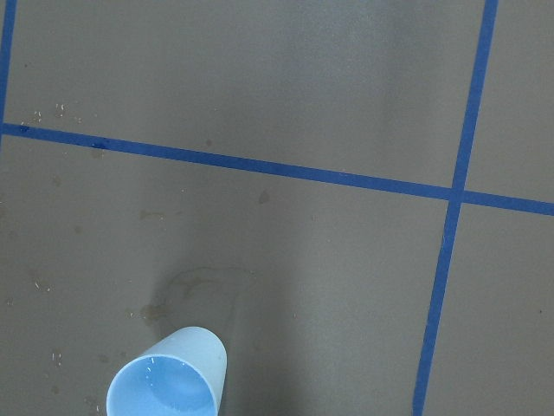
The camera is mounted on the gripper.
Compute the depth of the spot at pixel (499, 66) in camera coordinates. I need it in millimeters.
314

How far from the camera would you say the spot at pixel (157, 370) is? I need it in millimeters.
334

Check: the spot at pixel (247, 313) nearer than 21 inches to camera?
yes

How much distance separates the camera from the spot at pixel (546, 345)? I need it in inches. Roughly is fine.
13

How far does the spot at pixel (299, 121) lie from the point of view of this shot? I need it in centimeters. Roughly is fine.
33

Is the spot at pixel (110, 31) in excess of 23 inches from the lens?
no

